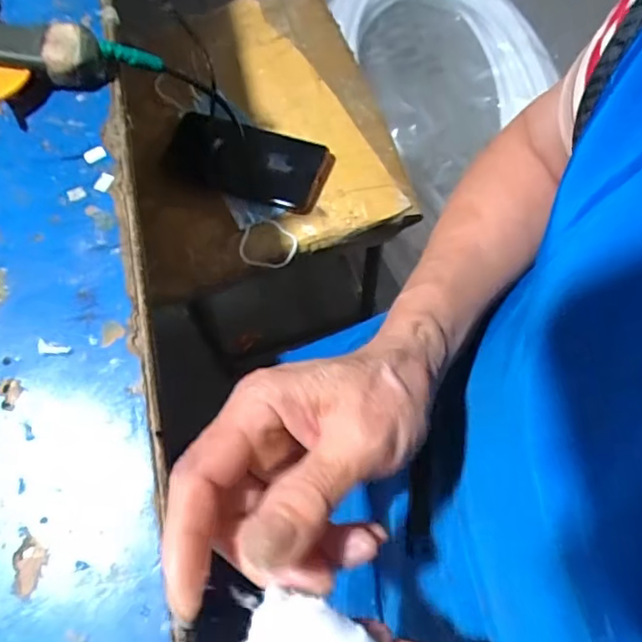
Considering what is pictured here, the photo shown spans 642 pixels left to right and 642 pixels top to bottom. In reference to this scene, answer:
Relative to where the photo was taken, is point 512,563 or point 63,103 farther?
point 63,103

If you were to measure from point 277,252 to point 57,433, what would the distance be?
0.318m

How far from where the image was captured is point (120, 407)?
28.0 cm

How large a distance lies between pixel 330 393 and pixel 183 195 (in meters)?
0.432

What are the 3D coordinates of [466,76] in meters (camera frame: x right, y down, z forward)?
(0.310, -0.521, 1.166)

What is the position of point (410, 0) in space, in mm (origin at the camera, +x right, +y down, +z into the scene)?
(197, -705, 1202)

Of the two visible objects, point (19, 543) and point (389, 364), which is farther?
point (19, 543)

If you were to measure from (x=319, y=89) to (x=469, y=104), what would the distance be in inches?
26.02

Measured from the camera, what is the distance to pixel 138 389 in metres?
0.284

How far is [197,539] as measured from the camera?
0.584 ft

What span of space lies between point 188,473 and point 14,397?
0.488 feet

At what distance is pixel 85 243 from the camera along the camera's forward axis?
31.2 centimetres

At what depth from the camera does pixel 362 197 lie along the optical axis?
570mm

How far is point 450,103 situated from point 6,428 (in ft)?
3.615

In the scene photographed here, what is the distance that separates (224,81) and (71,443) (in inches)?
17.76

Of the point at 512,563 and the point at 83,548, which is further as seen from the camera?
the point at 83,548

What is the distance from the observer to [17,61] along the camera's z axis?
0.335 metres

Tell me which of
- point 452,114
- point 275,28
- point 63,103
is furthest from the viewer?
point 452,114

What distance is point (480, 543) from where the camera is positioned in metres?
0.238

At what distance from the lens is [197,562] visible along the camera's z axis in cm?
17.6

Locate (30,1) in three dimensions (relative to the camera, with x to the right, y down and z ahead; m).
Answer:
(-0.205, -0.225, 0.384)

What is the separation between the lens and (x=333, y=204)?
0.564 meters

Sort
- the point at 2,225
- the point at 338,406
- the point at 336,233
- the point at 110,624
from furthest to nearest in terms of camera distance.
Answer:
the point at 336,233
the point at 2,225
the point at 110,624
the point at 338,406
